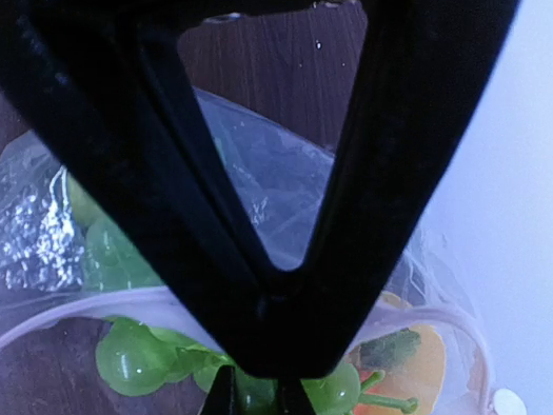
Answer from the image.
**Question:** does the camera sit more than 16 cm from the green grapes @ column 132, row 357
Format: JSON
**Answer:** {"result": false}

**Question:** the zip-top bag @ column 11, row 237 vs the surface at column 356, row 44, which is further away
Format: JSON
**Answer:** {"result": "surface at column 356, row 44"}

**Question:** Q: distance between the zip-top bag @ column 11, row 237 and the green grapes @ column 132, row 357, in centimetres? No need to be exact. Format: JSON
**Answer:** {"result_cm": 22}

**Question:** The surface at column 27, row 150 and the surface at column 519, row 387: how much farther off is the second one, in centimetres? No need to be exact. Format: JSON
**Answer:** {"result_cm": 17}

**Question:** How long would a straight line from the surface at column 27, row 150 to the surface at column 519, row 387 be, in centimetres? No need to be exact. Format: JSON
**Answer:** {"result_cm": 70}

